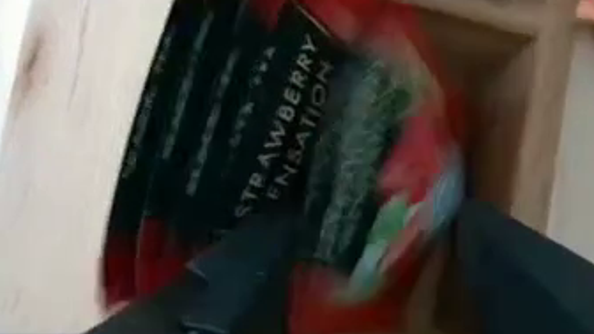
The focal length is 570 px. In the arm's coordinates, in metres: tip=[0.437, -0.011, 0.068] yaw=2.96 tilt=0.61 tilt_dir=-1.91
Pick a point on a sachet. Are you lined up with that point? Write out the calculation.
Sachet: at (377, 167)
Spot straight below the gripper: (382, 232)
Offset right in the picture ≈ -0.001 m
Offset up in the picture ≈ 0.013 m
Picture right, in the arm's axes = (cos(yaw), sin(yaw)) = (cos(2.96), sin(2.96)) = (-0.984, 0.181)
Picture up, in the arm's axes = (-sin(yaw), cos(yaw)) = (-0.181, -0.984)
Move = offset right × picture right + offset up × picture up = -0.001 × (-0.984, 0.181) + 0.013 × (-0.181, -0.984) = (-0.001, -0.013) m
New position = tip + move = (0.437, -0.011) + (-0.001, -0.013) = (0.436, -0.024) m
Distance to move = √((-0.001)² + (-0.013)²) = 0.013 m
Lined up (within 0.02 m)? 0.013 < 0.02, so yes
